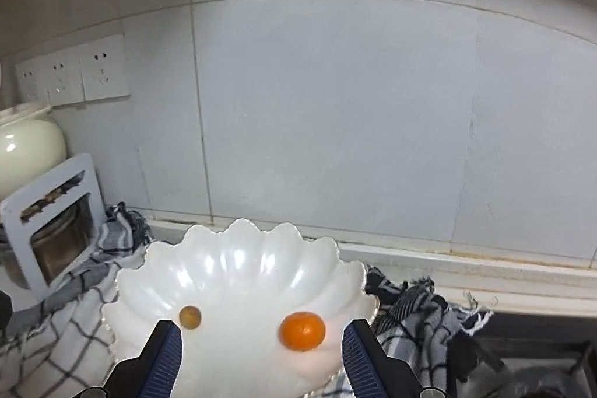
Query: Taking x to grow rightward, would the offset dx = x_centre - x_object for the small yellow-brown fruit at <190, 317> be negative or positive?
Result: positive
Query: If you pull the small yellow-brown fruit at <190, 317> toward the centre of the photo, on which side of it are you, left or right?
Result: right
